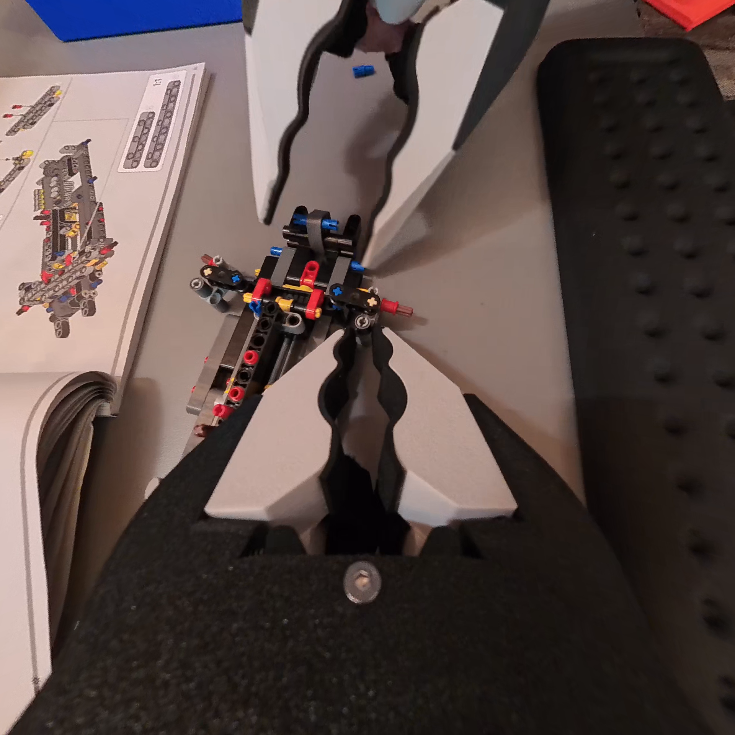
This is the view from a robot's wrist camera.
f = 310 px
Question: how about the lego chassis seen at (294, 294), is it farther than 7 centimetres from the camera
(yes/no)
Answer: Yes

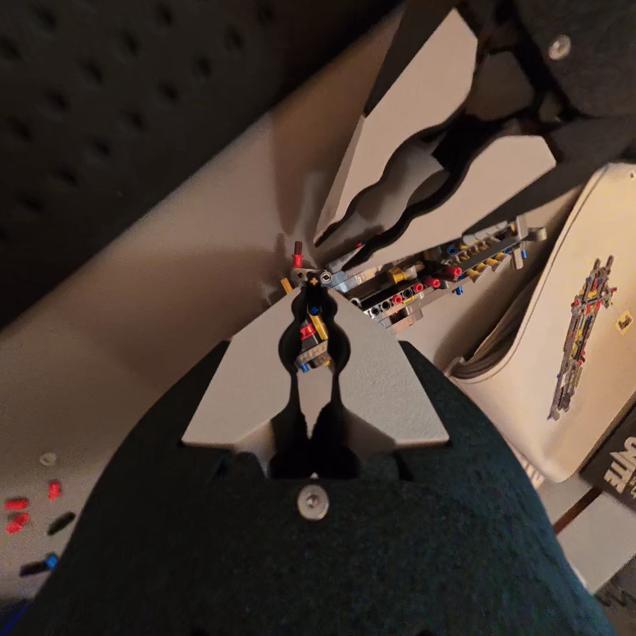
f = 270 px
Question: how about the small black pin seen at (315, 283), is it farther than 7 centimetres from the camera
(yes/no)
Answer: Yes

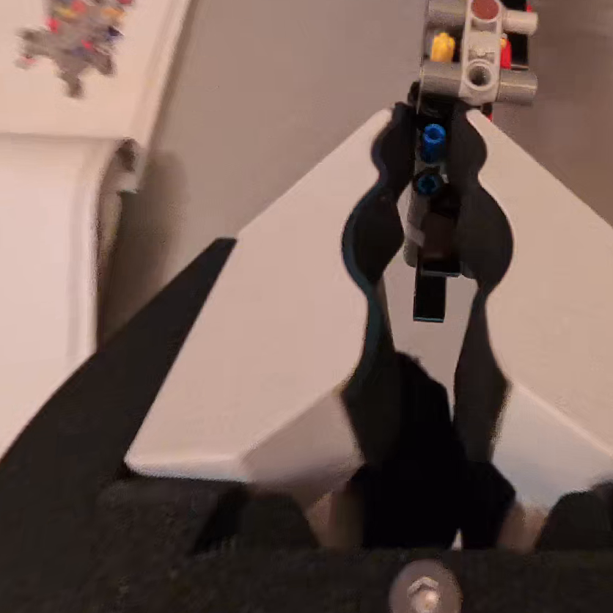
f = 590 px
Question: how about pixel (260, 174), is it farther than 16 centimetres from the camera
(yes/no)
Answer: Yes

